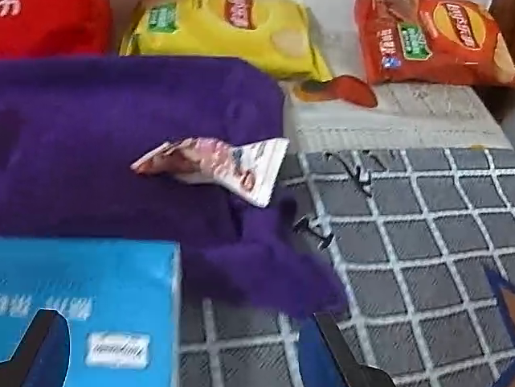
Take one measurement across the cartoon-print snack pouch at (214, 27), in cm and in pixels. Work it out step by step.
Physical size ≈ 16.7 cm
Edges: (135, 16), (313, 42)
Size in pixels = √((313 - 135)² + (42 - 16)²) = 180 px
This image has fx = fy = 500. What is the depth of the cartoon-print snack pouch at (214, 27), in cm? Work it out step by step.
Depth = focal length · physical size / size in pixels = 500 · 16.7 / 180 = 46.4 cm
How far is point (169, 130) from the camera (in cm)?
38.7
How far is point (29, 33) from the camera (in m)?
0.401
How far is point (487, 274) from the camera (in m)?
0.292
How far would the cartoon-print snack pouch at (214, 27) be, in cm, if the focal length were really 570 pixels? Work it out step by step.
Depth = focal length · physical size / size in pixels = 570 · 16.7 / 180 = 52.9 cm
